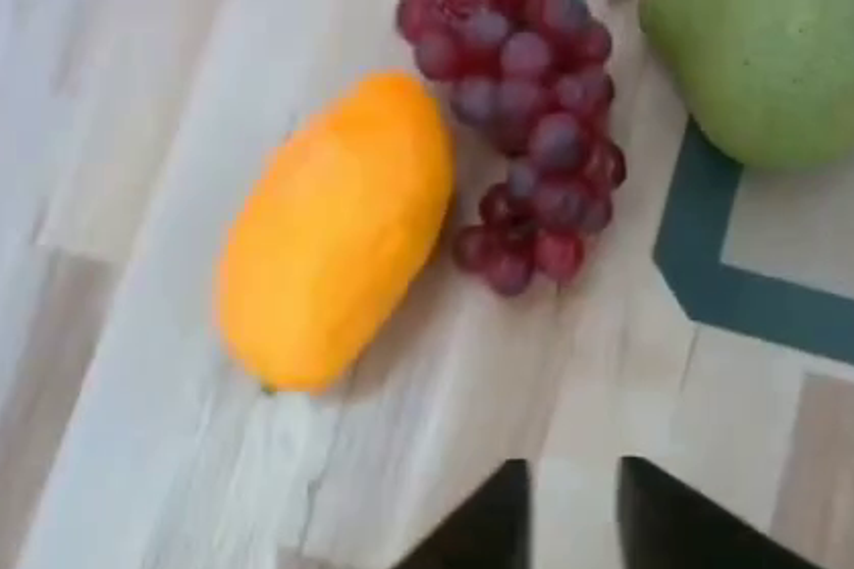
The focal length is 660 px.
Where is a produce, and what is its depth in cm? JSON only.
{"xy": [345, 211], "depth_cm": 20.9}
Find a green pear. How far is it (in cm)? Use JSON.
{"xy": [783, 64], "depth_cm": 20.6}
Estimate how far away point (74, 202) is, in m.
0.259
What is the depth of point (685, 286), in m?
0.251
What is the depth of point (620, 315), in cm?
25.0
